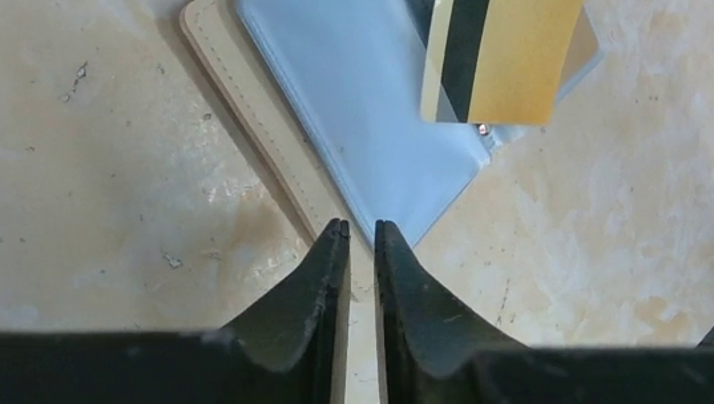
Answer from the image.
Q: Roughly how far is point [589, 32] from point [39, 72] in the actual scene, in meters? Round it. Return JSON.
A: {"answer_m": 0.20}
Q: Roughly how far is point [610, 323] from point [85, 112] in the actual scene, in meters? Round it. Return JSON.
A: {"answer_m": 0.24}
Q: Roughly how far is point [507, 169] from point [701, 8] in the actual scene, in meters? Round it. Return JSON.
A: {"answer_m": 0.18}
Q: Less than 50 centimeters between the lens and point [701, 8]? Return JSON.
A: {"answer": true}
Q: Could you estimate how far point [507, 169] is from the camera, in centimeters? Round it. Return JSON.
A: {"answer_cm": 23}
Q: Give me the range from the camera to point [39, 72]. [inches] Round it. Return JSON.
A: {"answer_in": 5}
